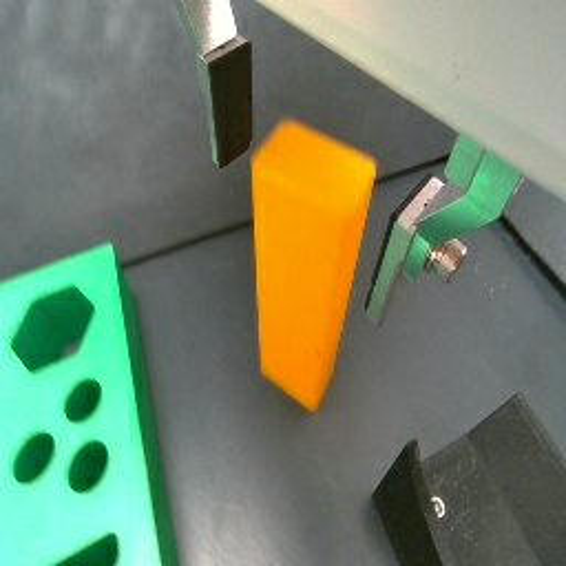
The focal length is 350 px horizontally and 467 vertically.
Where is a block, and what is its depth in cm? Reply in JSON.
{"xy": [310, 189], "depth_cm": 14.5}
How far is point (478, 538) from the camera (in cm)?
21.3
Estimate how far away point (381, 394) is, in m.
0.26
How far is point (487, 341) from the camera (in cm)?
28.7
